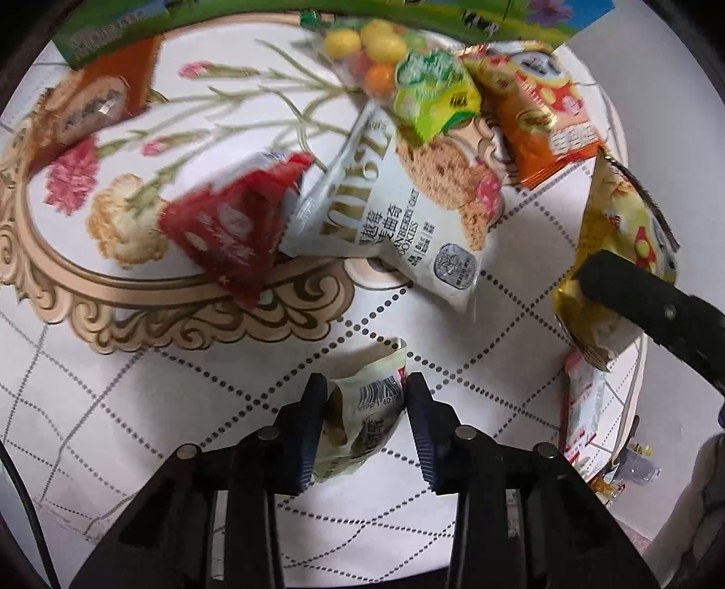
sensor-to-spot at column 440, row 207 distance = 0.12 m
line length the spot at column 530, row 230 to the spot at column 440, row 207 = 0.06 m
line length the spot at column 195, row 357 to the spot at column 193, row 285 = 0.03 m
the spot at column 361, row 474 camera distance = 0.14 m
